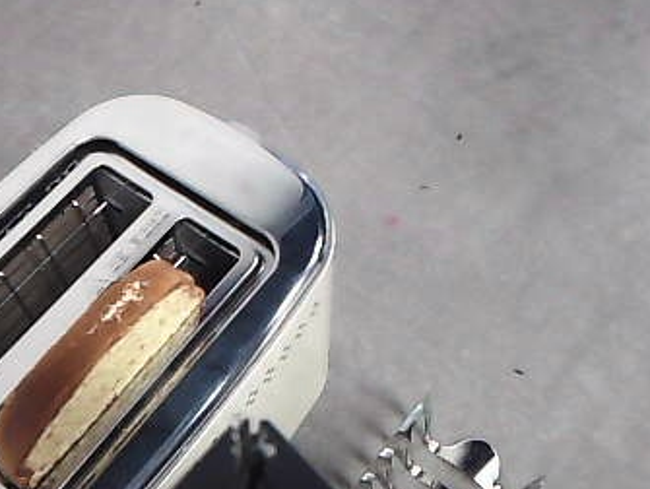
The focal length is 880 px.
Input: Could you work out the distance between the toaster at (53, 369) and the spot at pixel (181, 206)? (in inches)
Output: About 4.8 in
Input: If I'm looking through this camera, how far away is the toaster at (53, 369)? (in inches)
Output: About 12.0 in
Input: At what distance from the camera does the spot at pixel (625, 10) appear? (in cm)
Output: About 72.0 cm
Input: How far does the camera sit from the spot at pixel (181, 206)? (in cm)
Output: About 40.5 cm
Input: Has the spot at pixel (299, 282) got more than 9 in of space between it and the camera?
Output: Yep
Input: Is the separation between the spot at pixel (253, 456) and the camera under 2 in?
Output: Nope
